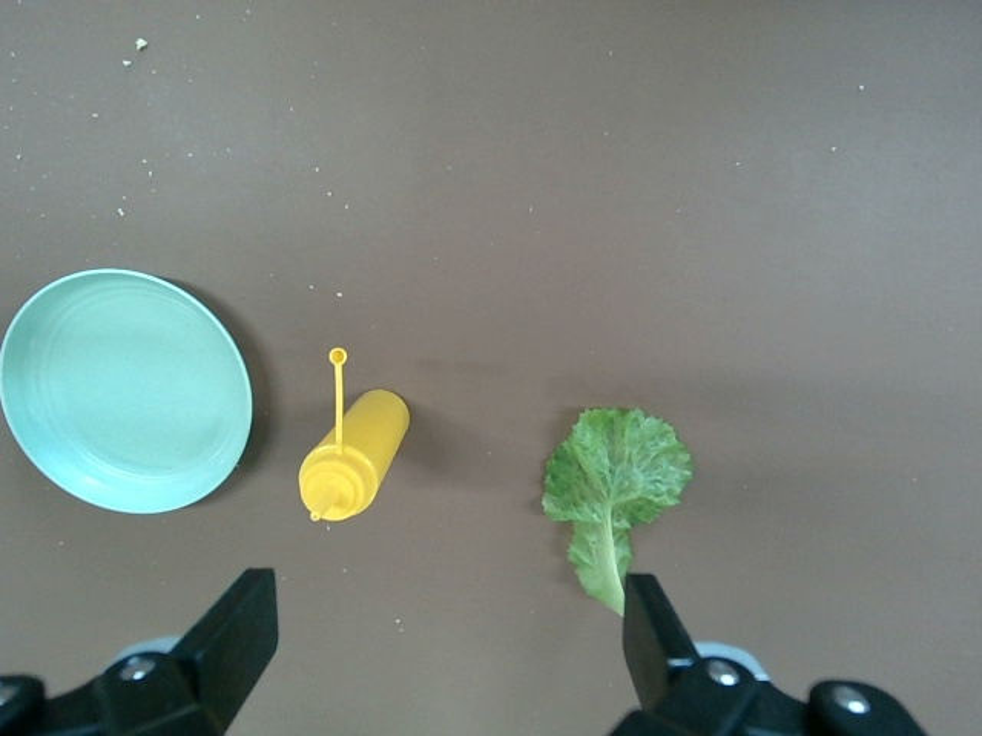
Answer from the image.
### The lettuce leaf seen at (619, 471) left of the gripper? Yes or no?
No.

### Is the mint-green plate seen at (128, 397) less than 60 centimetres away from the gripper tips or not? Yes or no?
Yes.

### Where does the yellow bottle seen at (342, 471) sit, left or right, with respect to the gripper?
Left.

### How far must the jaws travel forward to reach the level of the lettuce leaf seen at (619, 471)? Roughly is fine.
About 31 centimetres.

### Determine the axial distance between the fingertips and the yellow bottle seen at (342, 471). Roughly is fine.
About 18 centimetres.

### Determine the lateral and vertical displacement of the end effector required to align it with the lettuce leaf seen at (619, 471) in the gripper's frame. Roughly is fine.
Right 11 centimetres, down 6 centimetres.

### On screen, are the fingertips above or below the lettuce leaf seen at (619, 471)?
Below.

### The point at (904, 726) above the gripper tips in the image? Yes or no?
No.

